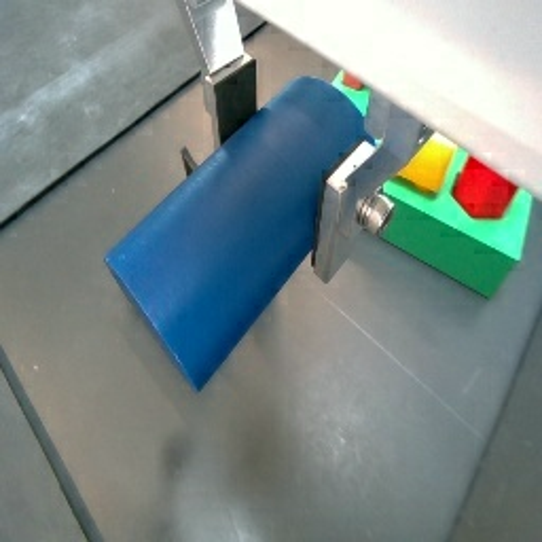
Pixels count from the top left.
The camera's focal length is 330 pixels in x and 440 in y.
The spot at (388, 513) lies at roughly 25 centimetres from the camera.
Looking through the camera, the spot at (73, 367) is about 31 centimetres away.
The distance from the camera to the spot at (371, 519) is 25 centimetres.
Along the camera's viewing axis, the spot at (471, 161) is 30 centimetres out.
The direct distance between the spot at (96, 113) and the spot at (471, 161) works out to 45 centimetres.
